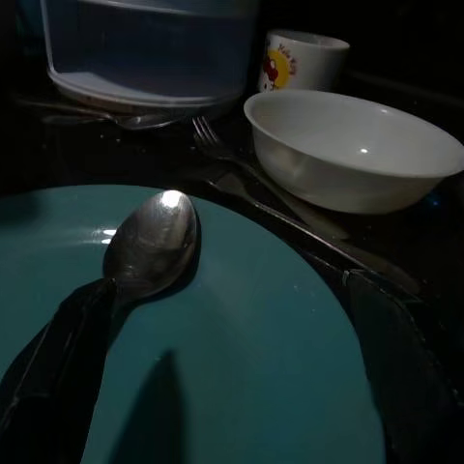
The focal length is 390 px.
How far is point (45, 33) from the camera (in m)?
0.376
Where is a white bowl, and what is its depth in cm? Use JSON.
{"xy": [357, 147], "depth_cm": 31.9}
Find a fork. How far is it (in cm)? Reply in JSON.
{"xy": [216, 145], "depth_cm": 32.2}
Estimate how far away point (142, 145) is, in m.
0.320
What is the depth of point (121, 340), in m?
0.146
